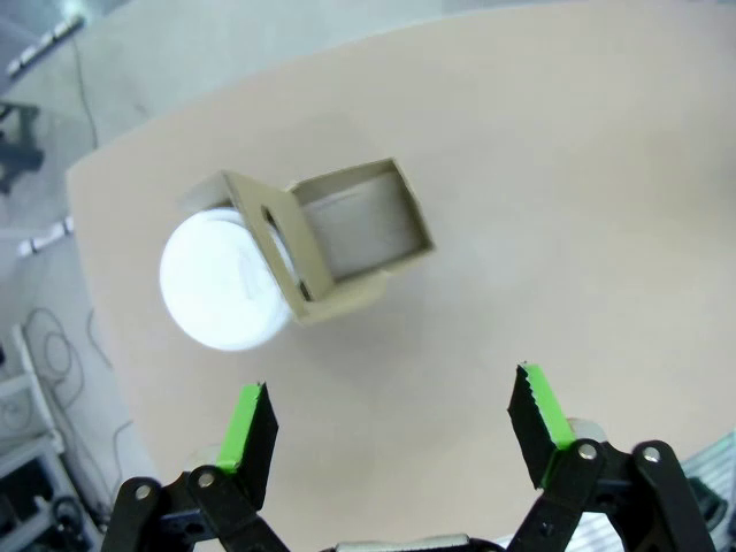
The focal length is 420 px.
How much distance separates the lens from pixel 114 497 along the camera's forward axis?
4.864ft

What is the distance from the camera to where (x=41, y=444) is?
1384 mm

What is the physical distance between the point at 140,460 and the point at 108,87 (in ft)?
5.150

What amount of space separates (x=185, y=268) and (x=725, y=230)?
0.584 meters

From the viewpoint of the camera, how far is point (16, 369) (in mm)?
1464

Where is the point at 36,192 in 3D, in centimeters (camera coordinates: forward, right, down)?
(145.8, -152.7, -41.2)

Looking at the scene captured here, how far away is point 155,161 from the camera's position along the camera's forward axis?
16.76 inches

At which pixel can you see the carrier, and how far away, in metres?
(361,236), 0.416 metres

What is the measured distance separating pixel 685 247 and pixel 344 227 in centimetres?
40.1

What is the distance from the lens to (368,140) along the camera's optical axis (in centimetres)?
40.9

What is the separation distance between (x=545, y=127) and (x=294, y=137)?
26.6 cm

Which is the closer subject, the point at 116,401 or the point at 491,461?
the point at 491,461

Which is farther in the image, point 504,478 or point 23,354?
point 23,354

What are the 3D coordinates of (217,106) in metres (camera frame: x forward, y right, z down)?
(0.417, -0.167, -0.196)

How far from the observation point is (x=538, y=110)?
1.294 ft

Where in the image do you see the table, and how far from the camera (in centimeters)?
(575, 148), 39.4 centimeters

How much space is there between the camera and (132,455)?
1.452 meters

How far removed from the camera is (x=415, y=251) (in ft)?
1.354

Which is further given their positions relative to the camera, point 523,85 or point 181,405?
point 181,405
